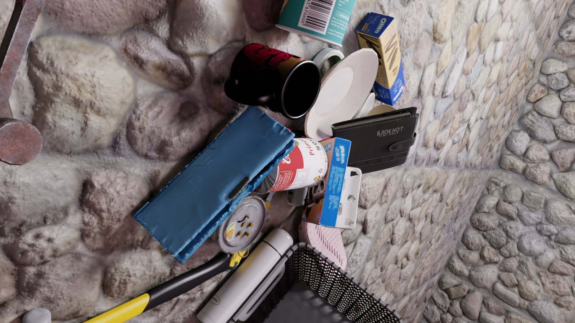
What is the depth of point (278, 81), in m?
0.521
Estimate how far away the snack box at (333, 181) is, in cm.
72.9
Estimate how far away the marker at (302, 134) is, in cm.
76.3
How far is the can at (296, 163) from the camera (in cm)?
67.5
